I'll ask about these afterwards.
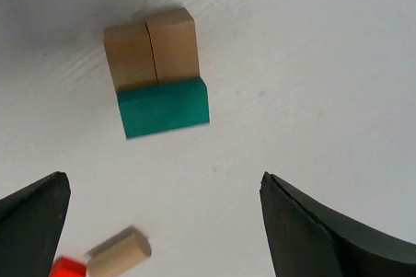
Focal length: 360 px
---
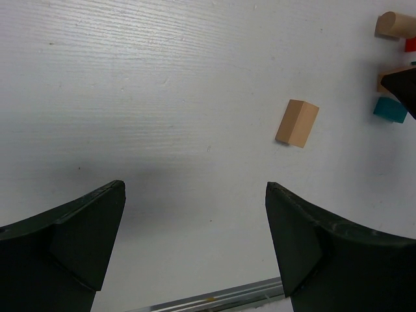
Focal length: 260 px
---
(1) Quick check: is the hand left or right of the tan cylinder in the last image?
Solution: Left.
